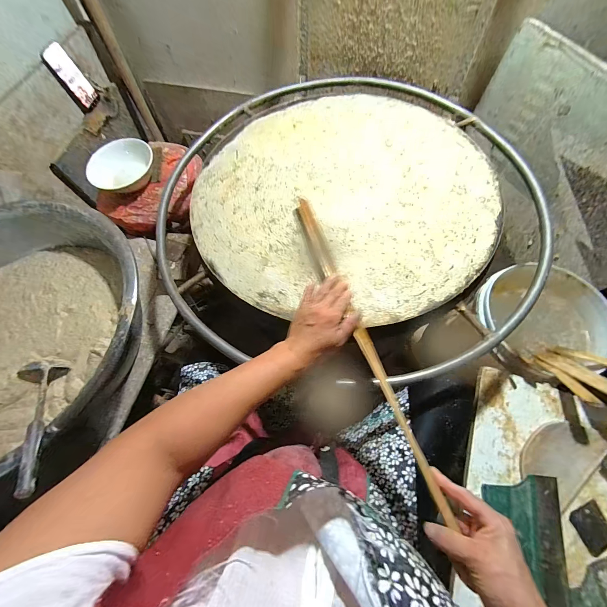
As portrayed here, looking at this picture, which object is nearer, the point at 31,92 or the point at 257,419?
the point at 257,419

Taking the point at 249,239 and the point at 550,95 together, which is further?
the point at 550,95

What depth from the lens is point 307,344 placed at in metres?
0.40

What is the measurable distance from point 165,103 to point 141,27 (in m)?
0.22

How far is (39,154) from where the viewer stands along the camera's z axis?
84.6 centimetres

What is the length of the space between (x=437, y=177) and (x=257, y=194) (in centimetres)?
38.1

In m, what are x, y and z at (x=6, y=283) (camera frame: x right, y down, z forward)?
(-0.748, -0.051, 0.711)

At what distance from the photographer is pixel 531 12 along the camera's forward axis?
2.164ft

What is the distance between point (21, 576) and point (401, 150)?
77.6 cm

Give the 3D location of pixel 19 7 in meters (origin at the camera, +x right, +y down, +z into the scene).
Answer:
(-0.744, -0.775, 0.739)

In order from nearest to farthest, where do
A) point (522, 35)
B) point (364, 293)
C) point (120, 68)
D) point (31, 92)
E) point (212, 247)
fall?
point (364, 293)
point (212, 247)
point (522, 35)
point (31, 92)
point (120, 68)

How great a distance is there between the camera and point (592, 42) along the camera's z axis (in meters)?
0.68

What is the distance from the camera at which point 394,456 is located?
0.47m

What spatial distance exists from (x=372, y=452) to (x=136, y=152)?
99.9 cm

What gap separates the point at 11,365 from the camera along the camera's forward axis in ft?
2.06

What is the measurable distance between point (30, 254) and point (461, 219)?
105.9 cm

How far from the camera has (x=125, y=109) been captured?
1.05m

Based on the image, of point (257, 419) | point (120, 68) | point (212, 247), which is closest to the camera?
point (212, 247)

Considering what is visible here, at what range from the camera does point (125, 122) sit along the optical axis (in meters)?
1.06

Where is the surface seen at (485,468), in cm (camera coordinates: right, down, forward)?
(34.1, 31.0, 53.0)

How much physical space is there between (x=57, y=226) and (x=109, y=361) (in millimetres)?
447

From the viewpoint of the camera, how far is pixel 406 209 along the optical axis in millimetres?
564

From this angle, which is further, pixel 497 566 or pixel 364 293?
pixel 364 293
